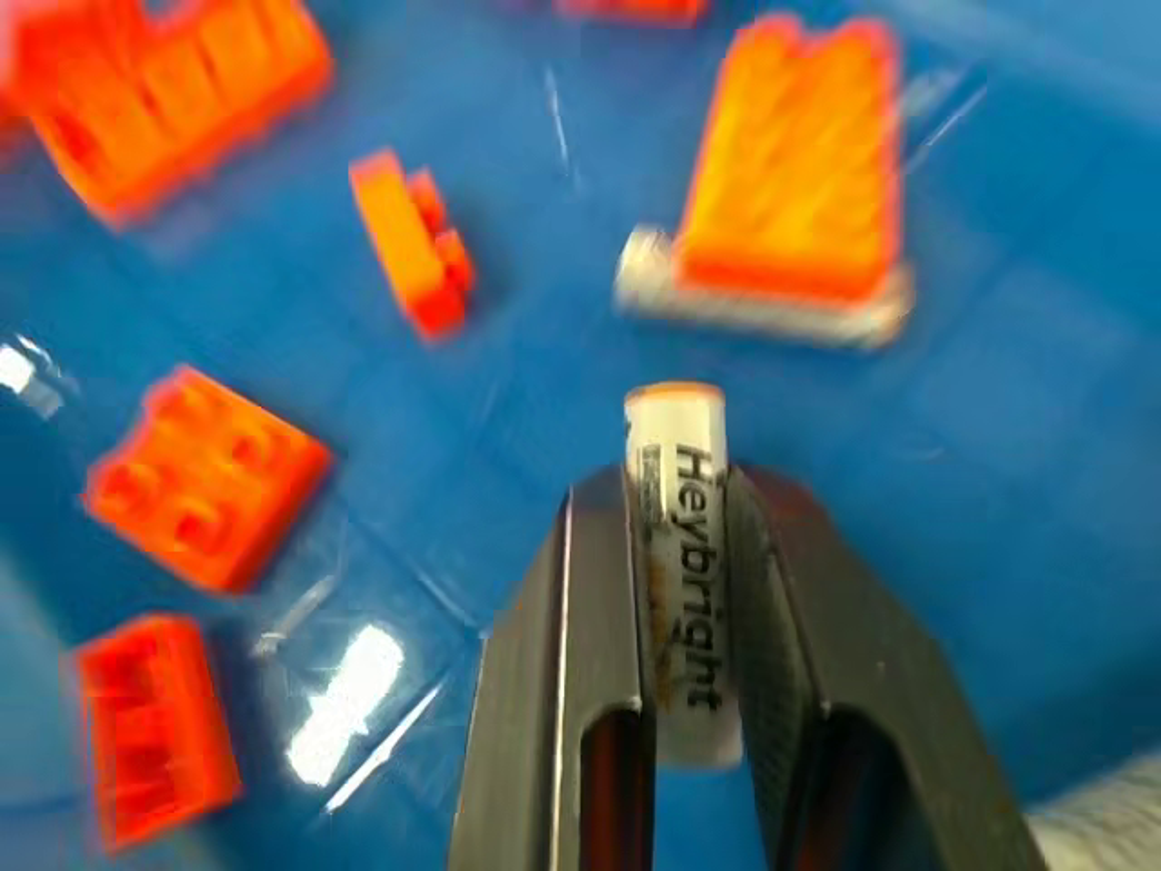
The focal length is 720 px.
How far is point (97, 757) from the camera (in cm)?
10.7
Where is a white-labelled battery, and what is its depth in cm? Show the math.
Pixel: (675, 452)
Edges: (673, 383), (691, 767)
Span in pixels = √((691 − 673)² + (767 − 383)²) = 384 px
True span ≈ 4.9 cm
Depth = focal length × true span ÷ span in pixels = 720 × 4.9 ÷ 384 = 9.2 cm
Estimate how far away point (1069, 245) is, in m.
0.13
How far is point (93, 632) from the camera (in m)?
0.12
